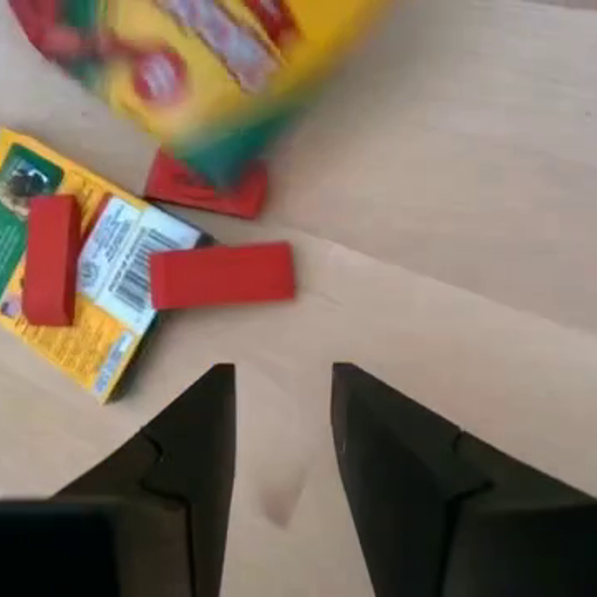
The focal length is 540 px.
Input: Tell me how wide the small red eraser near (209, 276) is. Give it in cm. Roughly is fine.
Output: It measures about 2 cm.
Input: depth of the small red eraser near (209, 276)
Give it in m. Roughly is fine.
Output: The camera is 0.19 m from the small red eraser near (209, 276).
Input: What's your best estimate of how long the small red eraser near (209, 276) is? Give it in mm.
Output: My estimate is 49 mm.
